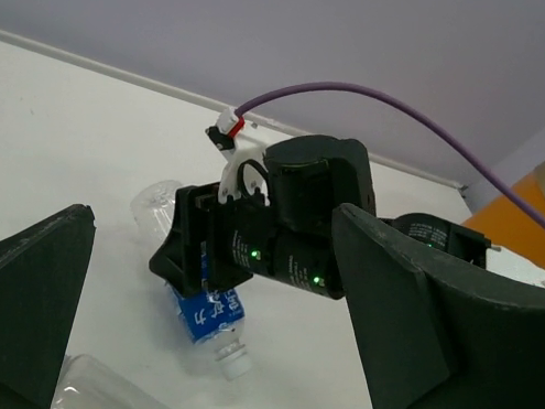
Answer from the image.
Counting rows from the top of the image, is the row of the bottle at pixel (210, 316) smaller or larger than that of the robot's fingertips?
larger
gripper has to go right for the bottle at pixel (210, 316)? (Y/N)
N
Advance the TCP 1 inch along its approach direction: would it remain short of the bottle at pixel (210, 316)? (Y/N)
Y
